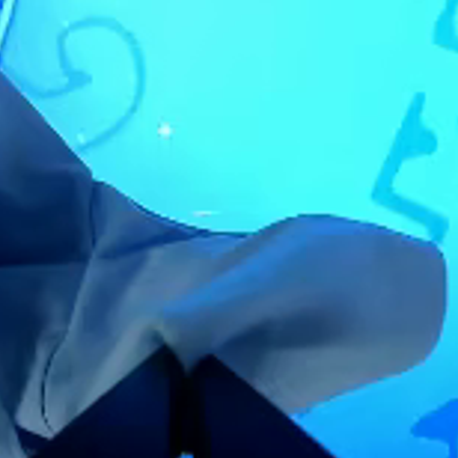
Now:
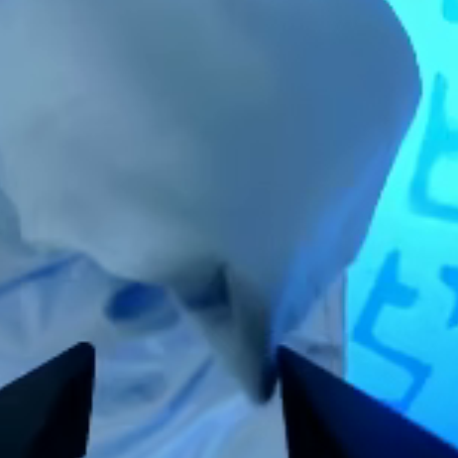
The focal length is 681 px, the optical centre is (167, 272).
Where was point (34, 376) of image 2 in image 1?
on the gripper
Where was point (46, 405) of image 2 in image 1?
on the gripper
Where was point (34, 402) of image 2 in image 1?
on the gripper
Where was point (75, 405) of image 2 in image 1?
on the gripper
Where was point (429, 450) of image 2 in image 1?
on the gripper
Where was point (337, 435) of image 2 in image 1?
on the gripper
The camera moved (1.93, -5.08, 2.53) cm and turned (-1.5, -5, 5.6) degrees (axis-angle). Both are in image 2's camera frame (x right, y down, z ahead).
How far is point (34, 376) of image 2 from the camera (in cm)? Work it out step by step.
Match in image 1: it moves with the camera, so can't triangulate
Depth by eye ≈ 14.1 cm
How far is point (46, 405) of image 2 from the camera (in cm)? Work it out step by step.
Match in image 1: it moves with the camera, so can't triangulate
Depth by eye ≈ 12.8 cm
